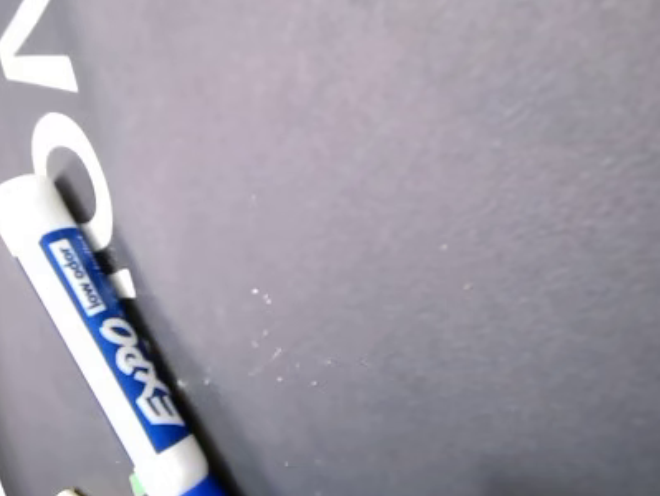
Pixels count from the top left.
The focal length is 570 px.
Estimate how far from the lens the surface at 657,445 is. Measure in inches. 2.9
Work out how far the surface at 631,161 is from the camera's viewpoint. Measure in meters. 0.067
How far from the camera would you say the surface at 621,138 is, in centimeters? 6.7
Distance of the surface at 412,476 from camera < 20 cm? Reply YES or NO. YES.
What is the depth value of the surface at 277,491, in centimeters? 13.2
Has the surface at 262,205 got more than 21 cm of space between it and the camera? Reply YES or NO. NO.
